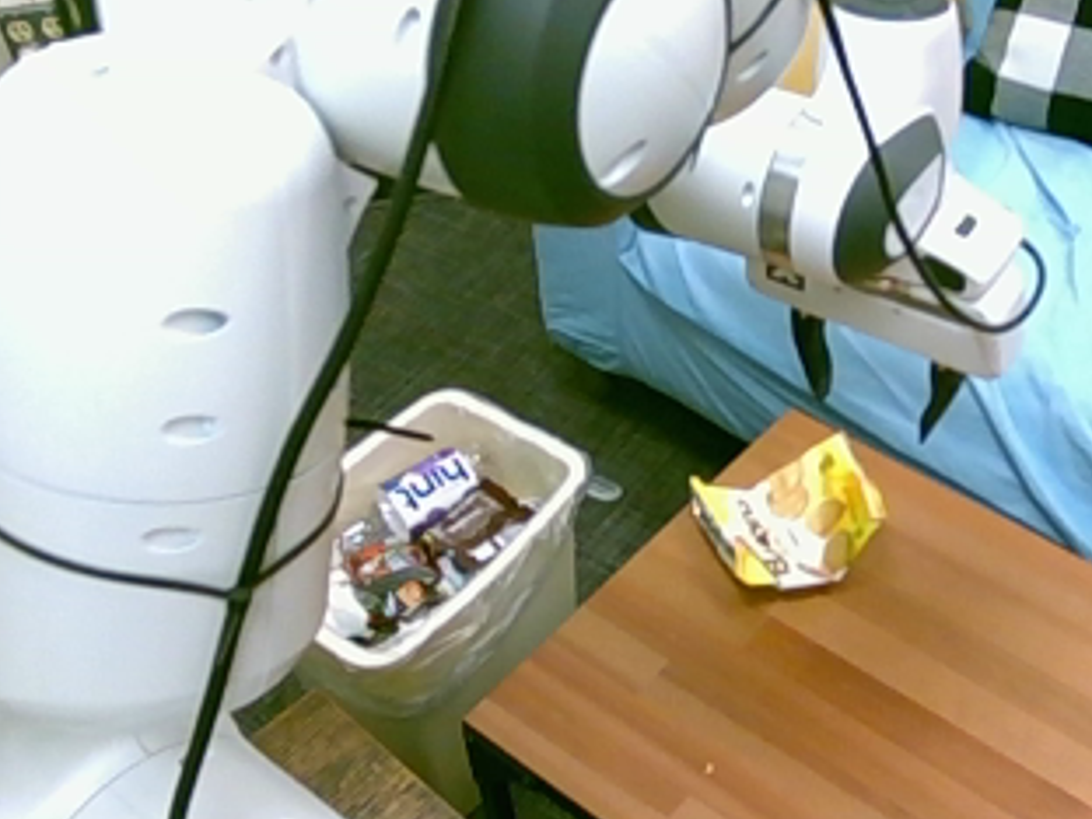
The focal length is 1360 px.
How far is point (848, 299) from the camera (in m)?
0.935
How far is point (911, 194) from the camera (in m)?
0.752
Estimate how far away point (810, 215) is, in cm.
73.6
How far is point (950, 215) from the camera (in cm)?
85.5
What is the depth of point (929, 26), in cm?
74.7
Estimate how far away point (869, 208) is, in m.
0.730
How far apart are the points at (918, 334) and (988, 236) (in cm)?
9.1
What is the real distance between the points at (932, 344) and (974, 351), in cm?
3.1
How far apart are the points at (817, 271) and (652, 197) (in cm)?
10.5
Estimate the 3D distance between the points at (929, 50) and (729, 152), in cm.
12.4
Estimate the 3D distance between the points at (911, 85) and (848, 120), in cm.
4.7
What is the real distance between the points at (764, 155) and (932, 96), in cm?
10.9
